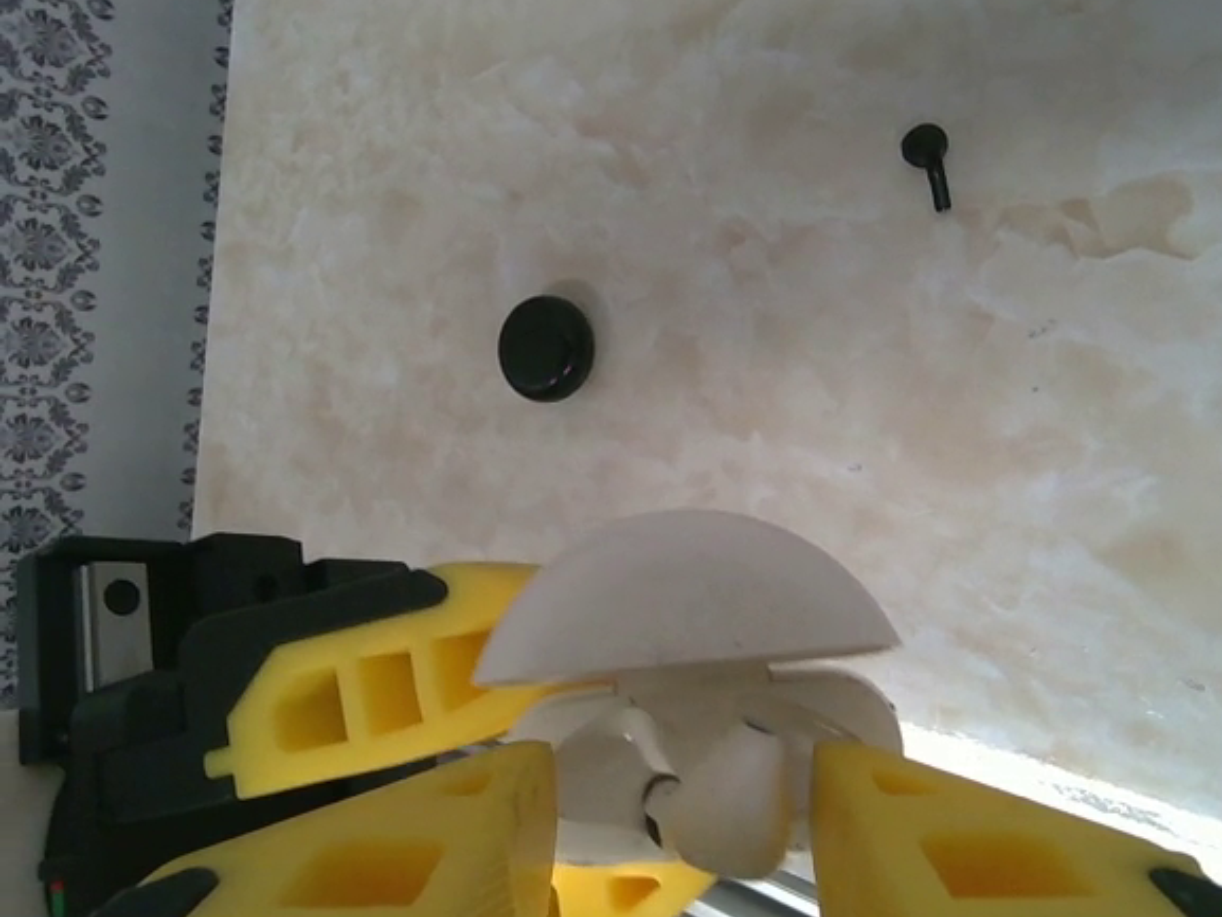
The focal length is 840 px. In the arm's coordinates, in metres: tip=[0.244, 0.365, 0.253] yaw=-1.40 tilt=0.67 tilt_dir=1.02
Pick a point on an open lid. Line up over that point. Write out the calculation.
Open lid: at (678, 596)
Spot straight below the gripper: (683, 781)
Offset right in the picture ≈ -0.003 m
Offset up in the picture ≈ 0.020 m
Picture right, in the arm's axes = (cos(yaw), sin(yaw)) = (cos(-1.40), sin(-1.40)) = (0.170, -0.985)
Picture up, in the arm's axes = (-sin(yaw), cos(yaw)) = (0.985, 0.170)
Move = offset right · picture right + offset up · picture up = -0.003 · (0.170, -0.985) + 0.020 · (0.985, 0.170) = (0.019, 0.006) m
New position = tip + move = (0.244, 0.365) + (0.019, 0.006) = (0.263, 0.371) m
Distance to move = √(0.019² + 0.006²) = 0.01992 m
Already lined up (within 0.02 m)? 0.01992 < 0.02, so yes
